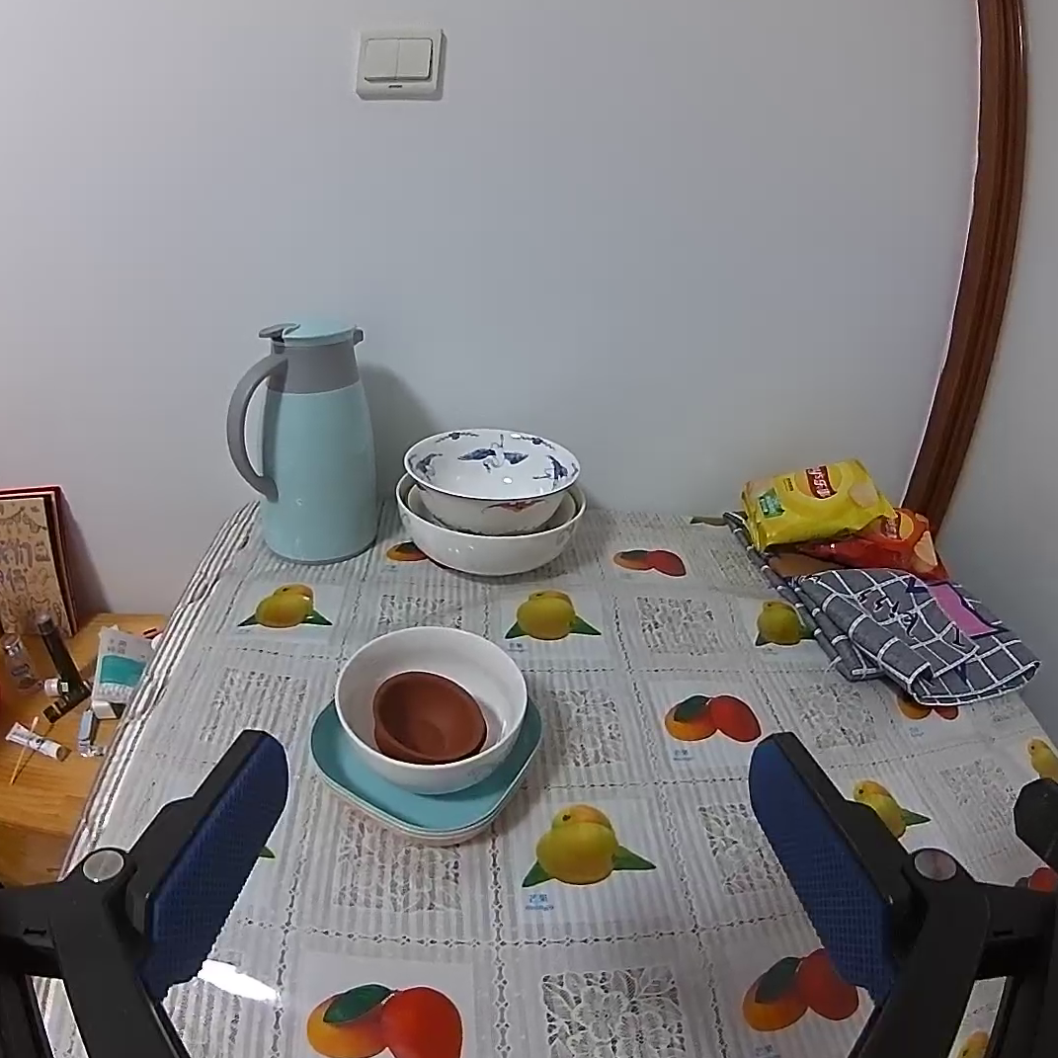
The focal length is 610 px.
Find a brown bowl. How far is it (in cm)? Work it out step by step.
Position in the image: (428, 718)
Endpoints: (373, 717), (486, 720)
Size in pixels = √((486 − 373)² + (720 − 717)²) = 113 px
Actual size ≈ 7.1 cm
Depth = focal length × actual size ÷ size in pixels = 610 × 7.1 ÷ 113 = 38.3 cm
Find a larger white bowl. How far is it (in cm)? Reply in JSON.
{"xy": [490, 541], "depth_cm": 54.5}
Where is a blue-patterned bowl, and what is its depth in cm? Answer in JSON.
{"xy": [492, 472], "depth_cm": 68.5}
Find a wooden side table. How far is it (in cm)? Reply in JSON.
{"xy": [34, 772], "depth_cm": 49.7}
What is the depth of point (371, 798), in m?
0.35
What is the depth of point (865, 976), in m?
0.06
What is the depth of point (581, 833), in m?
0.37
